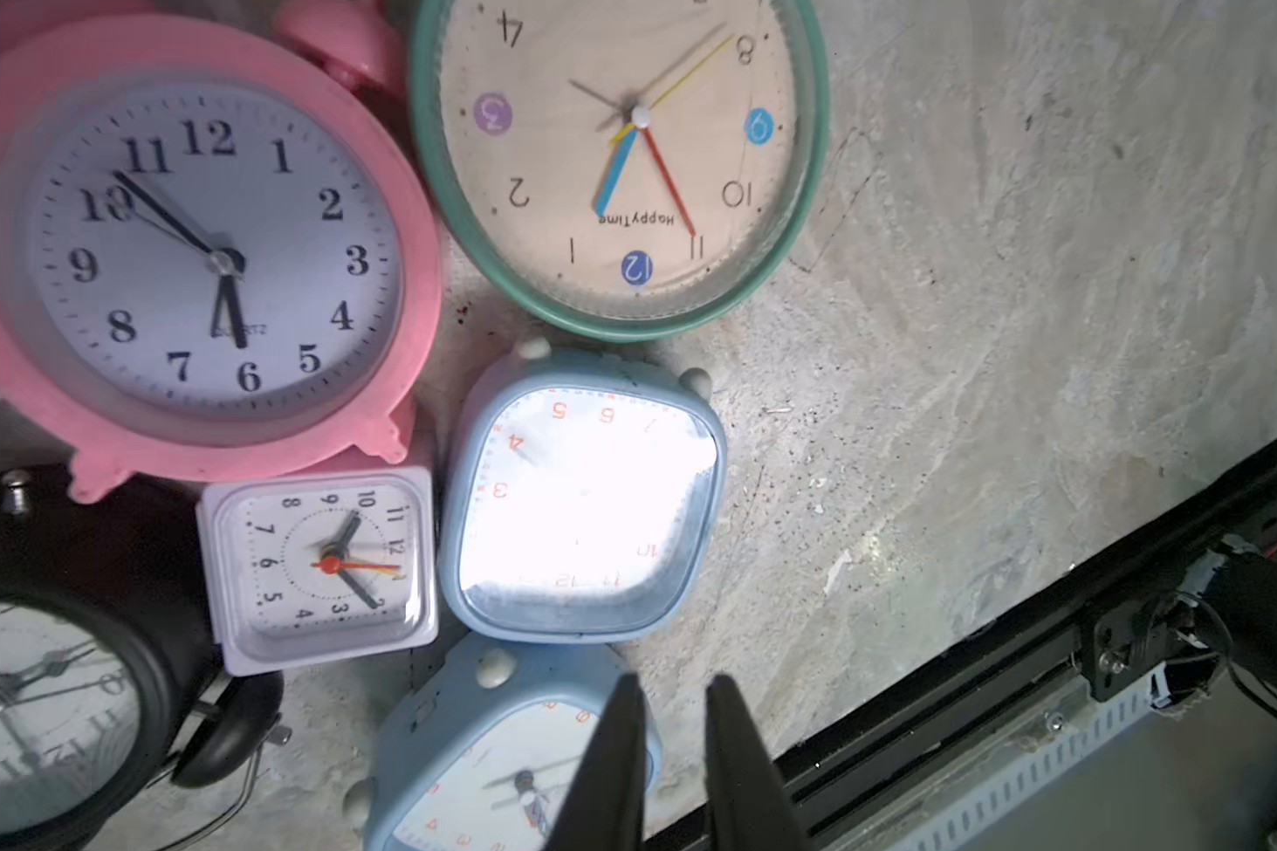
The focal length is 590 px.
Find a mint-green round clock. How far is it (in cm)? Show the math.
Position in the image: (618, 49)
Endpoints: (412, 55), (826, 129)
Apparent span = √((826 - 412)² + (129 - 55)²) = 421 px
True span ≈ 12.7 cm
Distance from the camera = focal length × true span / apparent span = 590 × 12.7 / 421 = 17.8 cm
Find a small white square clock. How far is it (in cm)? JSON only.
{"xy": [315, 539], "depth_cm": 18.6}
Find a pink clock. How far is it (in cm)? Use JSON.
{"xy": [175, 220], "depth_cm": 14.7}
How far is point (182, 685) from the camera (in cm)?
16.6
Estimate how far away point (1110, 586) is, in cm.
35.6
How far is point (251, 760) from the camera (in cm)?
22.0
